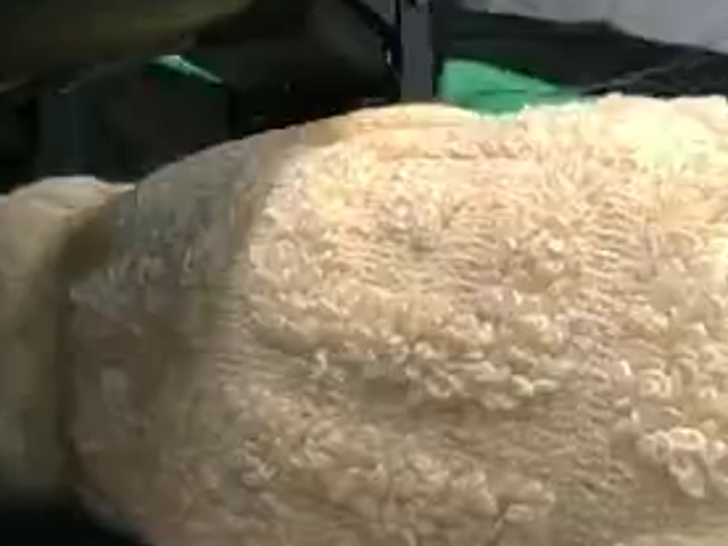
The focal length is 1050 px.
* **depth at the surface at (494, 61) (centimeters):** 101.3
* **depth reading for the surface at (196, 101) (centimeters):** 87.5
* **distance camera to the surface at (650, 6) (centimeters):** 196.8
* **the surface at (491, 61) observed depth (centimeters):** 101.3
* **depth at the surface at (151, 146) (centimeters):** 89.3
